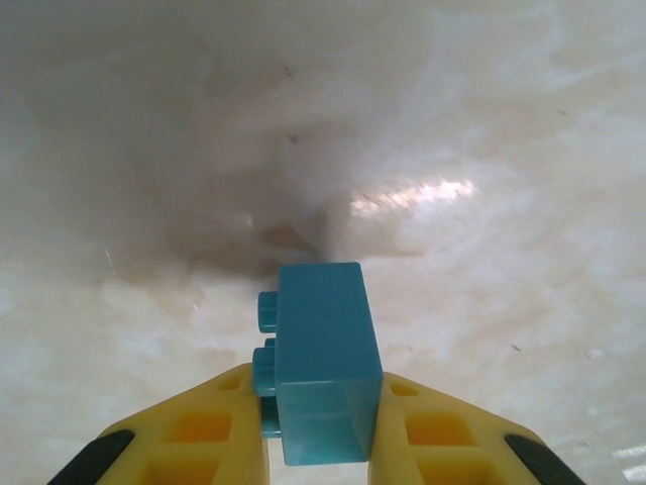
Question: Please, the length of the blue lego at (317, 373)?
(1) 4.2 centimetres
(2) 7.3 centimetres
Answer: (1) 4.2 centimetres

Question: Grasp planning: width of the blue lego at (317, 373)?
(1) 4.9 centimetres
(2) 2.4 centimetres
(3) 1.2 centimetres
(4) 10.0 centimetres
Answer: (2) 2.4 centimetres

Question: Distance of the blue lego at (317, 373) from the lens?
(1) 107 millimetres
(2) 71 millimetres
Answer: (2) 71 millimetres

